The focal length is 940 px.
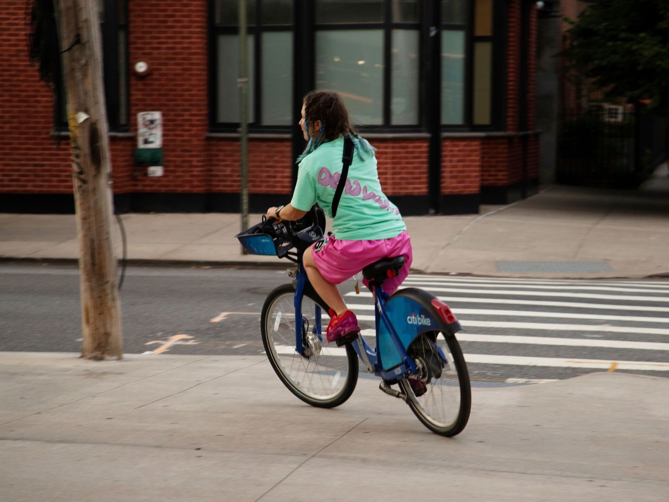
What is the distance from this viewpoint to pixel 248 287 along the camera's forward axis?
36.3ft

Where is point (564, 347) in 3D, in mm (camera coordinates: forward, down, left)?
(7736, 799, -1897)

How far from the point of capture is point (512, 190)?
19331mm

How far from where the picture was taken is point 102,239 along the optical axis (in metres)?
7.16

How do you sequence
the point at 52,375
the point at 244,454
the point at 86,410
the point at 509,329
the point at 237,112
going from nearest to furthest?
the point at 244,454, the point at 86,410, the point at 52,375, the point at 509,329, the point at 237,112

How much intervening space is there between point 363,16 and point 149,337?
9649 millimetres

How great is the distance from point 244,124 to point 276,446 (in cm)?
918

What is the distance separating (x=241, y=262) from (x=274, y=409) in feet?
24.2

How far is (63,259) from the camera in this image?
1324 cm

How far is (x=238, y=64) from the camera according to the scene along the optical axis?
677 inches

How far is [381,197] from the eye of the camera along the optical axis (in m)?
5.16

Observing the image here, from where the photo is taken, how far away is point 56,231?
15403mm

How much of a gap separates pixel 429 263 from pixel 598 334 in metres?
4.76

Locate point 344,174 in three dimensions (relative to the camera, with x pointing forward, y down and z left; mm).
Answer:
(5023, -413, -56)

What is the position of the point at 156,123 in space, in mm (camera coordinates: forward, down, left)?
(16951, -2304, 3229)

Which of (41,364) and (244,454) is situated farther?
(41,364)

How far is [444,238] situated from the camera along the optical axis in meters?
14.7

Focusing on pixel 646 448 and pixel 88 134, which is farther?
pixel 88 134

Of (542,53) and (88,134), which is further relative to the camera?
(542,53)

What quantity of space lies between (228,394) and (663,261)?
849 cm

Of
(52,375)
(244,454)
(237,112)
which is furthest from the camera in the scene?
(237,112)

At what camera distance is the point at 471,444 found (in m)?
4.86

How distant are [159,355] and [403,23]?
10457 mm
